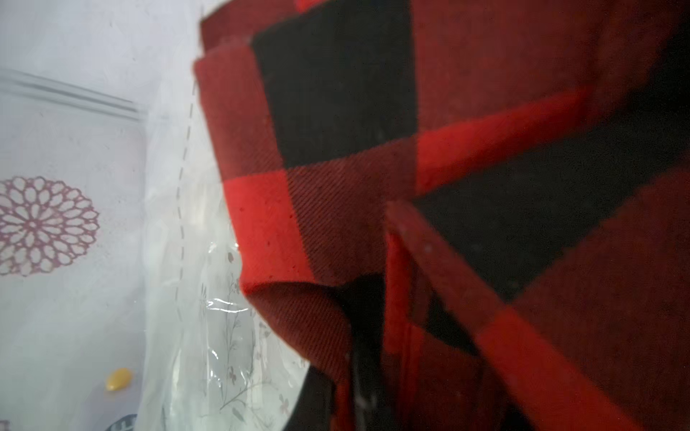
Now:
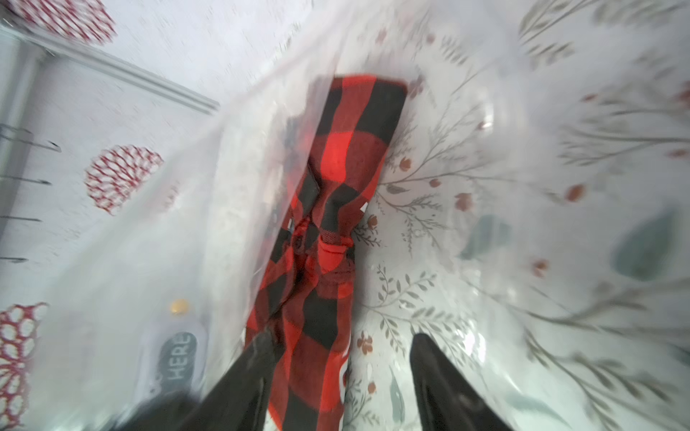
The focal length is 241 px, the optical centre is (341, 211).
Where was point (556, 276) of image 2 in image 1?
out of view
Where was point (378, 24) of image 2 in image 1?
out of view
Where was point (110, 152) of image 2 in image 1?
out of view
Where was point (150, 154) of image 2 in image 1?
[50, 184]
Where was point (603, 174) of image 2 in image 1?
out of view
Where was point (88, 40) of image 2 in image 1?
out of view
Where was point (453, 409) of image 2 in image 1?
on the gripper
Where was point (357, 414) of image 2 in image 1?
out of view
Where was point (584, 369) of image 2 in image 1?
out of view
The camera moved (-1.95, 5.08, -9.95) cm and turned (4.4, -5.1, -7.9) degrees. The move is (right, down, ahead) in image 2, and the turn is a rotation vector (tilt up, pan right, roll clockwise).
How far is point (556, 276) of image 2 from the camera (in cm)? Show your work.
Match in image 1: out of view, so can't triangulate
Depth ≈ 11.9 cm
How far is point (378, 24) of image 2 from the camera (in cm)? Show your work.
Match in image 1: out of view, so can't triangulate
Depth ≈ 24.8 cm
